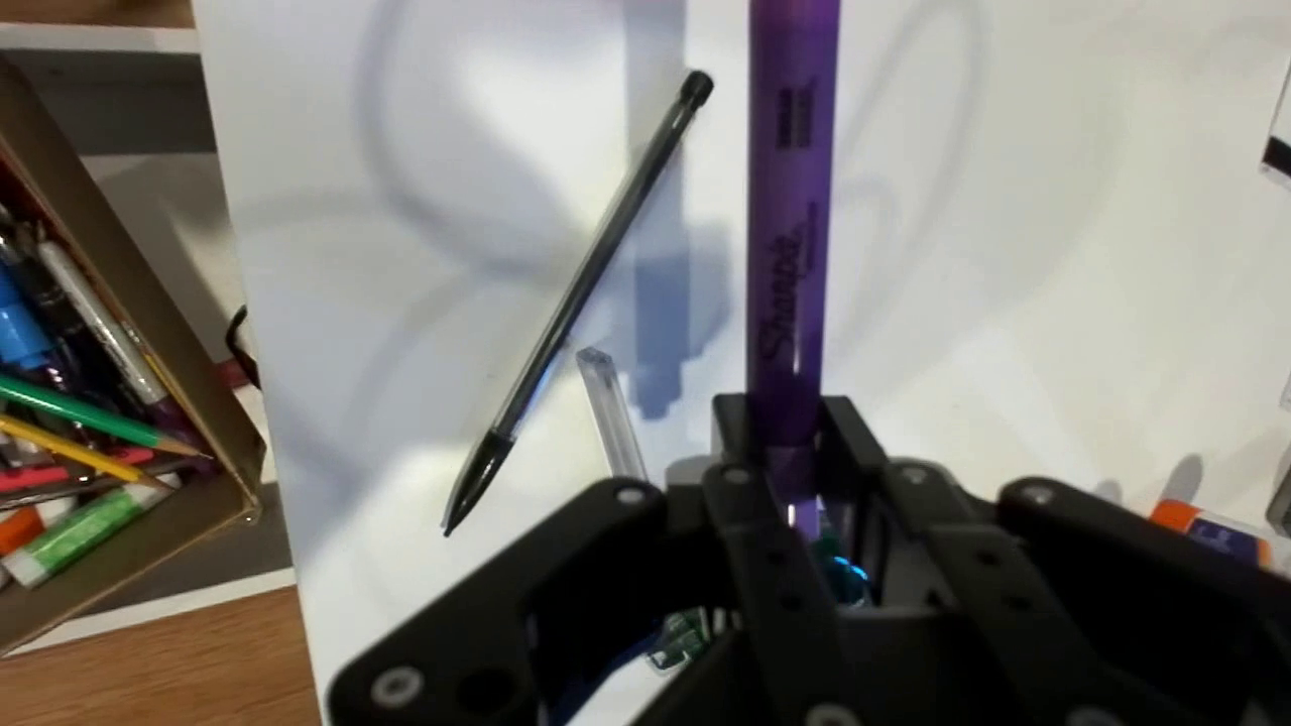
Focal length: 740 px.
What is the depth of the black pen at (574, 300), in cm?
20.5
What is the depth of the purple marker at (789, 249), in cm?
15.0
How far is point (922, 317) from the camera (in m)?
0.27
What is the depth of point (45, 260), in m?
0.34
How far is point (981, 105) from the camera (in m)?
0.26
